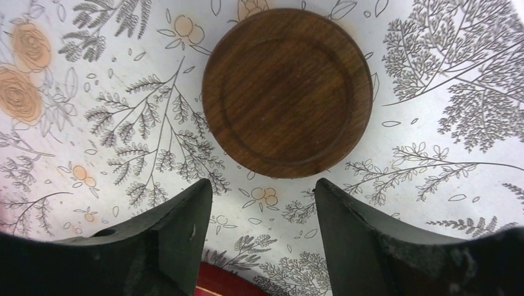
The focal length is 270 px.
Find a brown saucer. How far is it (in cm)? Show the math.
Pixel: (288, 89)
Opposite edges: (202, 93), (372, 93)
Apparent size = 372 − 202 = 170 px
Actual size ≈ 8.6 cm
Distance = focal length × actual size ÷ apparent size = 270 × 8.6 ÷ 170 = 13.7 cm
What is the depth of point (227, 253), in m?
0.20
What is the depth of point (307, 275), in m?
0.19
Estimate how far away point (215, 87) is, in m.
0.14
